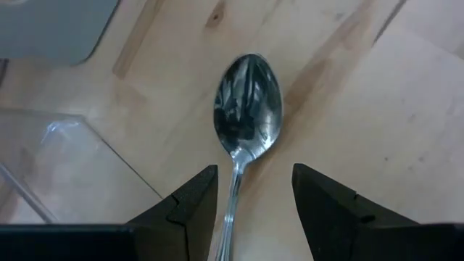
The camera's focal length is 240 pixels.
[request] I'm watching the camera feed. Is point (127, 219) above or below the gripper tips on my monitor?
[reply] below
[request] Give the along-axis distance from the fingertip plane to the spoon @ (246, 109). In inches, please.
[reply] 0.5 in
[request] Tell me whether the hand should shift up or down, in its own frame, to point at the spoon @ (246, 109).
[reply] up
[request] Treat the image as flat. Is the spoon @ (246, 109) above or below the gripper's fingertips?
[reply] above
